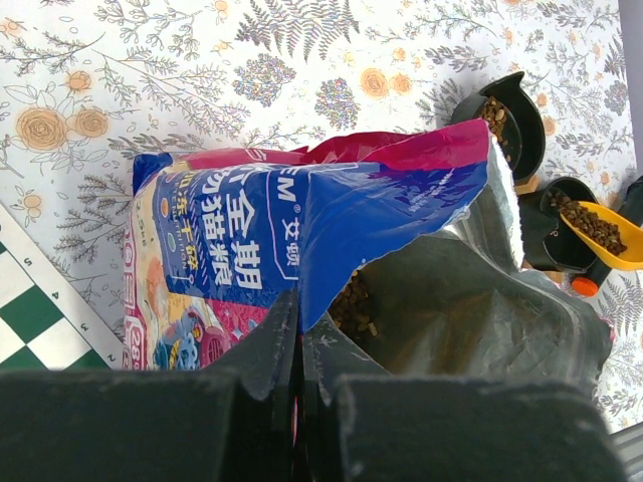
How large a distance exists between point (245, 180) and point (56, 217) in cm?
27.3

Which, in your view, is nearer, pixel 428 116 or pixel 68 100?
pixel 68 100

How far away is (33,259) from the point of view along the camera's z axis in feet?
1.193

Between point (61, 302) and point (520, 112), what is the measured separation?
0.574m

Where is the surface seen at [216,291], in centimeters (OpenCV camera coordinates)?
(-5.2, 2.5, 21.2)

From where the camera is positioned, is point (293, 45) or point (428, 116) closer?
point (293, 45)

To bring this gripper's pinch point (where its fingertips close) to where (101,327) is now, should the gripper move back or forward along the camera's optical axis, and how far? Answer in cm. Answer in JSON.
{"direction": "forward", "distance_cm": 23.4}

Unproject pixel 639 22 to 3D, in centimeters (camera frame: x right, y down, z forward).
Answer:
(53.2, -36.6, 74.0)

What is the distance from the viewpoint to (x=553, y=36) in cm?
67.0

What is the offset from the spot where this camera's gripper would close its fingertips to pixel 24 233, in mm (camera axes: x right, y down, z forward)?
(-250, -27, 213)

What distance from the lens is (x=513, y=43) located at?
63.3 centimetres

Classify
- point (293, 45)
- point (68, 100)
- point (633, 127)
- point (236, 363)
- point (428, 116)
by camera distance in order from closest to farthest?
point (236, 363) → point (68, 100) → point (293, 45) → point (428, 116) → point (633, 127)

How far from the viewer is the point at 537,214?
560 millimetres

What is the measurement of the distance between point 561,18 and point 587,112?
5.95 inches

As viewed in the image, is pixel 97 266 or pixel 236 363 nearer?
pixel 236 363

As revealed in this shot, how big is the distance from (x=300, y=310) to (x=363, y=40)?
0.484 metres

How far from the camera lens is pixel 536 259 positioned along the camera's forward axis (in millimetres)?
582

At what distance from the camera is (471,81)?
59.3 cm

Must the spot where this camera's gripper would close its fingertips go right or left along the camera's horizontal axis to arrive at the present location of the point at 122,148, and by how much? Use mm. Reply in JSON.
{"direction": "left", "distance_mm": 181}

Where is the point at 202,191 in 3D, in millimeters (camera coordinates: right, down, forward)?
(-62, -26, 222)

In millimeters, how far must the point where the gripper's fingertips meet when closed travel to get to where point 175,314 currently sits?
133

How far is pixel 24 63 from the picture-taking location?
371 mm

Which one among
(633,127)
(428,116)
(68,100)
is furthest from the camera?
(633,127)

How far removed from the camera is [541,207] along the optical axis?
56.0cm

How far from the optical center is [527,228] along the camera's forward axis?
573 mm

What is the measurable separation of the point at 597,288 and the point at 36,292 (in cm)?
69.4

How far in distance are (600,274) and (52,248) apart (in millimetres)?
698
